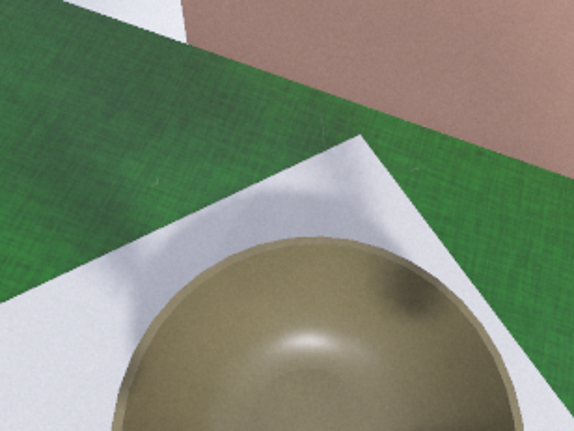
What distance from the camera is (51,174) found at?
219mm

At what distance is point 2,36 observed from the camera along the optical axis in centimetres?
25.5

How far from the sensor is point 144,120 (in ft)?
0.782

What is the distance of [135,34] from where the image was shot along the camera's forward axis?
0.867ft

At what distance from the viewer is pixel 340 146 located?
0.785 feet

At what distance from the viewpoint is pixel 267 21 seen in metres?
0.671

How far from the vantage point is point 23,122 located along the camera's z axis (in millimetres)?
232
